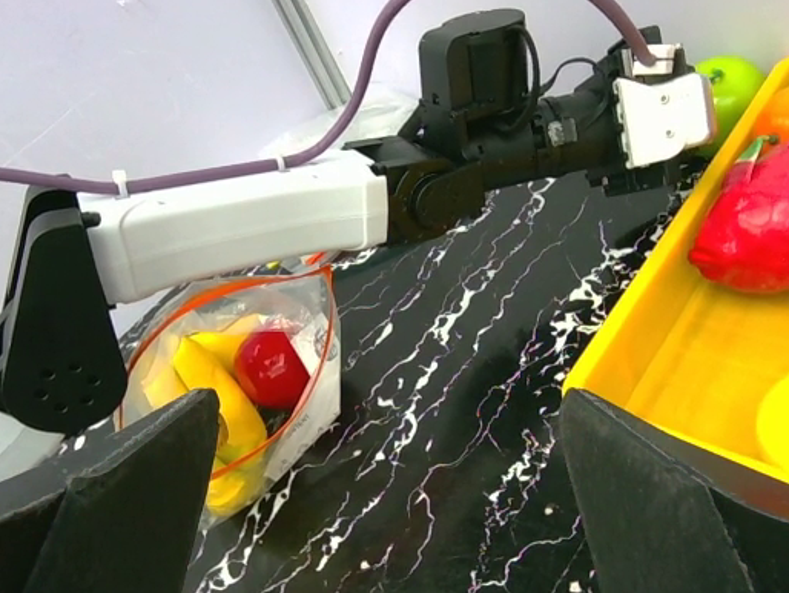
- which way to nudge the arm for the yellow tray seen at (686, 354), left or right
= right
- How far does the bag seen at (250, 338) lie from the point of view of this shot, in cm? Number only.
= 50
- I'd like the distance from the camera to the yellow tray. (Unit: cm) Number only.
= 41
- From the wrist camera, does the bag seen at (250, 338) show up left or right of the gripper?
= left
